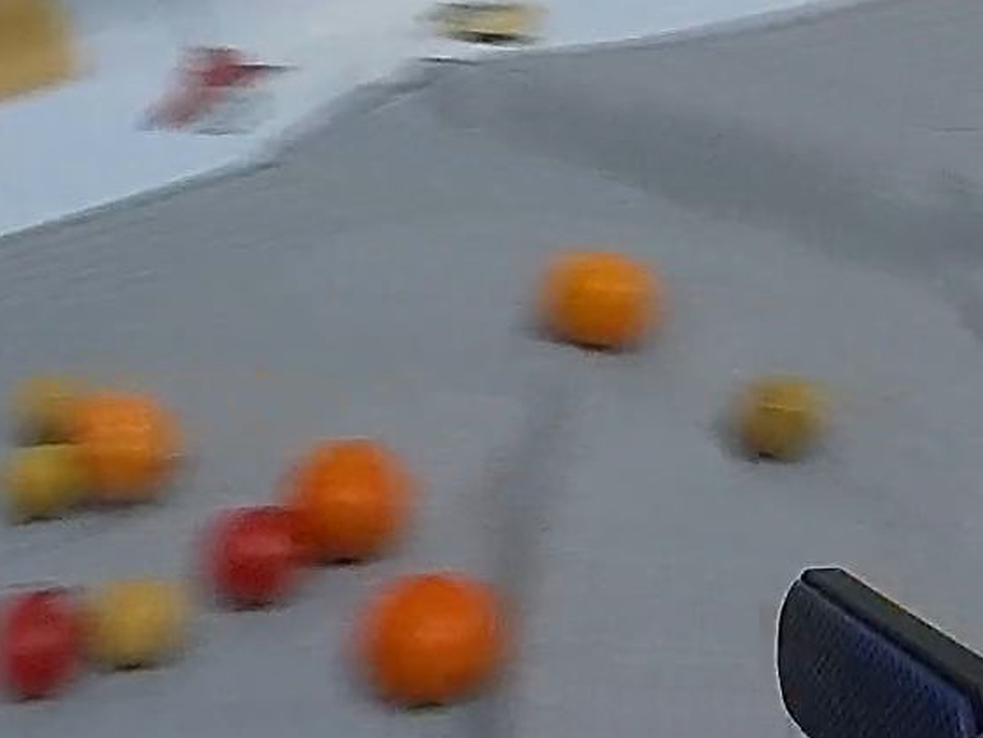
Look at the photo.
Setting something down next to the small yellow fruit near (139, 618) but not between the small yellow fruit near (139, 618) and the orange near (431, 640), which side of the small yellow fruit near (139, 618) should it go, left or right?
Left.
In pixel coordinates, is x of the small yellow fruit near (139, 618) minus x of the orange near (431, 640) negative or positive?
Negative.
